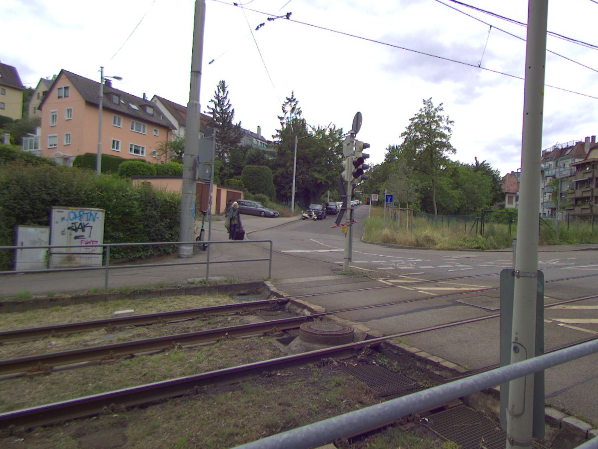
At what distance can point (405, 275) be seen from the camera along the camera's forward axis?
9.60m

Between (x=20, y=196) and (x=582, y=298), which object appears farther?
(x=20, y=196)

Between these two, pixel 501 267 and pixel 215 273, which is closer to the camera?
pixel 501 267

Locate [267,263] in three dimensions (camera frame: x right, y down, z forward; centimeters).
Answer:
(-75, 92, 959)

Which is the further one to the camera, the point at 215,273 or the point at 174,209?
the point at 174,209

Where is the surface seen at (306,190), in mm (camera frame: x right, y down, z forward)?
(1163, -4631, 56305)

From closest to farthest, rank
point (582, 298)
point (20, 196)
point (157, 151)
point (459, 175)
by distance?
point (582, 298)
point (20, 196)
point (157, 151)
point (459, 175)

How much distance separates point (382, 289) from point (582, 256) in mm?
10156

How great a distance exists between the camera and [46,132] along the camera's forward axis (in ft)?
160

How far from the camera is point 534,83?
2223mm

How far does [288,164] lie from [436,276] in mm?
40713

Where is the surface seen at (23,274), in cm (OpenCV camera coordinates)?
(-587, 102, 878)

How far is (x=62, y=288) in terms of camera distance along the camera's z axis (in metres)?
7.54

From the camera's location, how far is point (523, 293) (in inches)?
288

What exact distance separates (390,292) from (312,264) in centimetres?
347

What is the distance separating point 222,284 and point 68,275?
3265 millimetres

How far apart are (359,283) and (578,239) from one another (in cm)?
1785

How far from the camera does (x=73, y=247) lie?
33.1 feet

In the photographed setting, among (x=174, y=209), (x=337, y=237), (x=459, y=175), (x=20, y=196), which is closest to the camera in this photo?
(x=20, y=196)

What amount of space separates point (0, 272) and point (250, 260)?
5542 mm

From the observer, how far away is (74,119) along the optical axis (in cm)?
4599

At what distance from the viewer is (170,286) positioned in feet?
27.7

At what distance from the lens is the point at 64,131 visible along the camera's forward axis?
47187 millimetres
